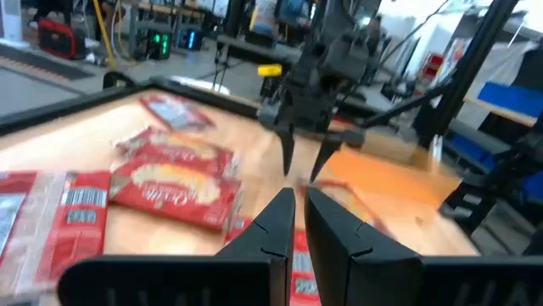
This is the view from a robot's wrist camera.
Operator: What is the lateral distance, with direction, from the gripper tips to the red popcorn bag located at (163, 188)?
Robot: Estimate: 150mm to the left.
Operator: How far should I advance the hand so its fingertips are level with the red popcorn bag located at (163, 188)?
Robot: Close to 214mm.
